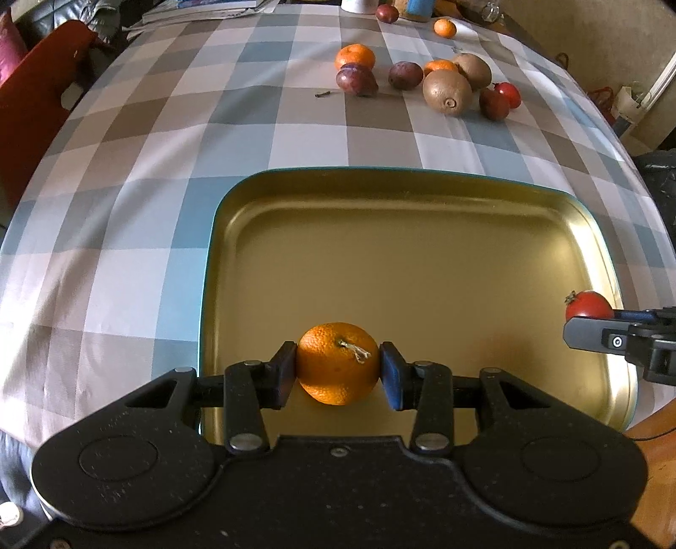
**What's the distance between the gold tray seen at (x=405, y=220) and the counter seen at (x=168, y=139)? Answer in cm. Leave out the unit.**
22.3

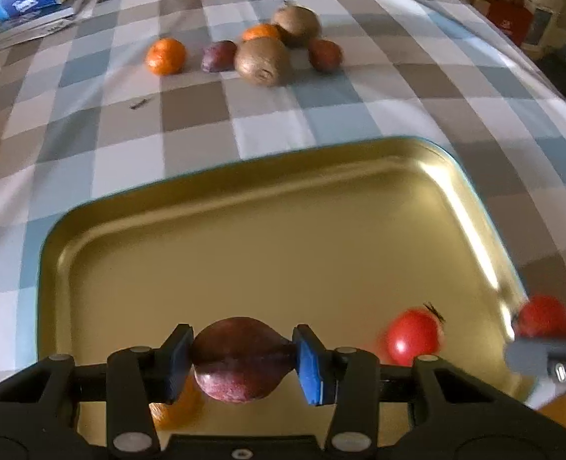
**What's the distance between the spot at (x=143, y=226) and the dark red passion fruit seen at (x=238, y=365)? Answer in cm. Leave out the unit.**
16.6

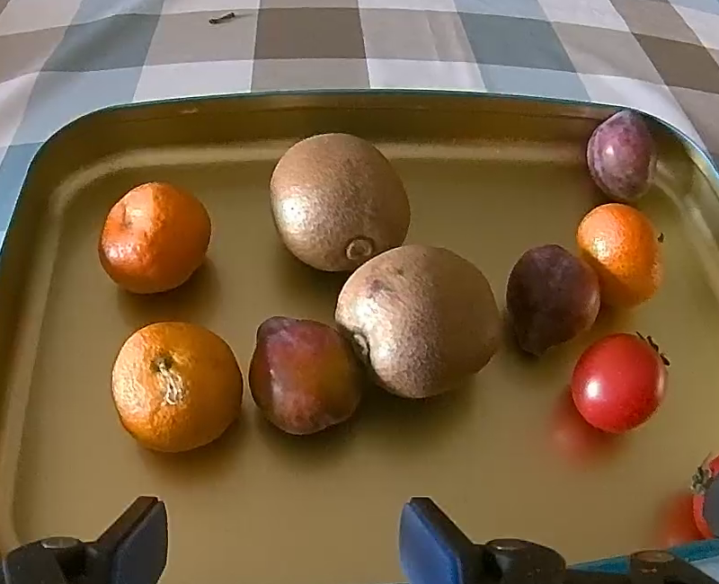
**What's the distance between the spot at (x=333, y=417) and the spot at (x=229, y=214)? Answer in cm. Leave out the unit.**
11.5

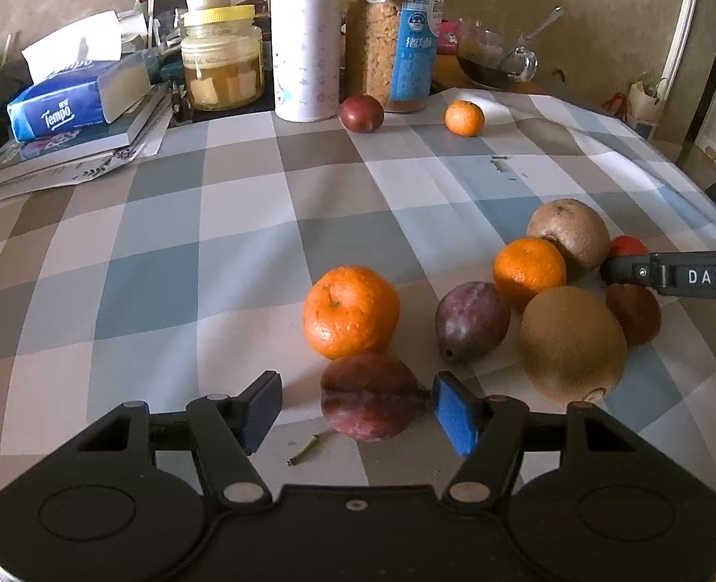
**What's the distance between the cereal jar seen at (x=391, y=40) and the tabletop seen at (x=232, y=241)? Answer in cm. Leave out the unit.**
23.9

